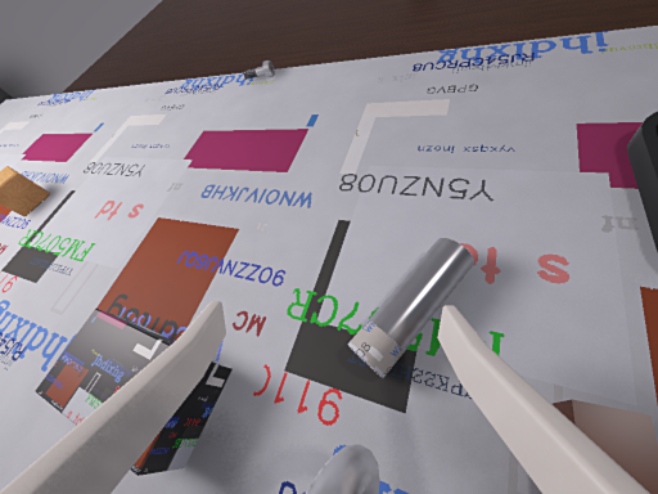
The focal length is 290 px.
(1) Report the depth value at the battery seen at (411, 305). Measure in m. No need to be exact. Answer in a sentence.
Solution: It's 0.13 m away.
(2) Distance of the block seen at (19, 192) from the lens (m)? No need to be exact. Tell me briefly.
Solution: Roughly 0.30 m.
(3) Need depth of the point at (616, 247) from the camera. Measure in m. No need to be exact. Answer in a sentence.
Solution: The depth is 0.14 m.
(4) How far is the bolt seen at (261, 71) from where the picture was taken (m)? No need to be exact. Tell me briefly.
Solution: About 0.31 m.
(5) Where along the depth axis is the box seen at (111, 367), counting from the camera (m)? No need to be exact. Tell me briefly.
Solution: Close to 0.15 m.
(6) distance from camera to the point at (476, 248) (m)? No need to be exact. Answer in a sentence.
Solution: I'd estimate 0.16 m.
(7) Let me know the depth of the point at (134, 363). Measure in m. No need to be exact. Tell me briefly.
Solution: Looks like 0.15 m.
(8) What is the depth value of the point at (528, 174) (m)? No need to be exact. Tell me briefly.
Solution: Estimated at 0.17 m.
